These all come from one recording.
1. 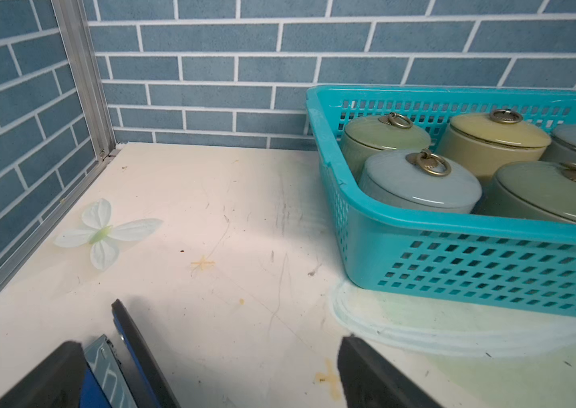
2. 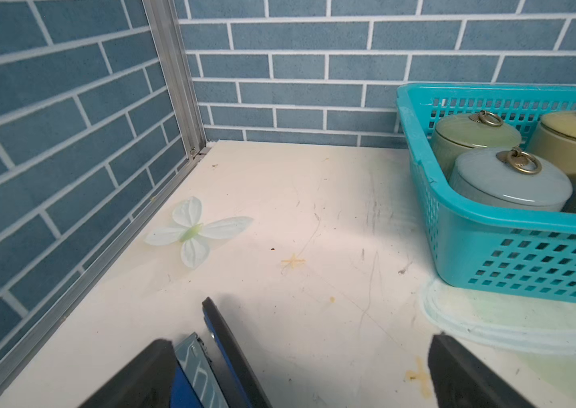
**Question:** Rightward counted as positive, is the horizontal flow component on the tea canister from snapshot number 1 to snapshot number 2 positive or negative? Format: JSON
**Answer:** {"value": "positive"}

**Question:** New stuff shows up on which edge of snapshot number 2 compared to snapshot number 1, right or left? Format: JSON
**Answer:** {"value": "left"}

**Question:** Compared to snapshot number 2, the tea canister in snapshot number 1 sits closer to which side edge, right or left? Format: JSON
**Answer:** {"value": "left"}

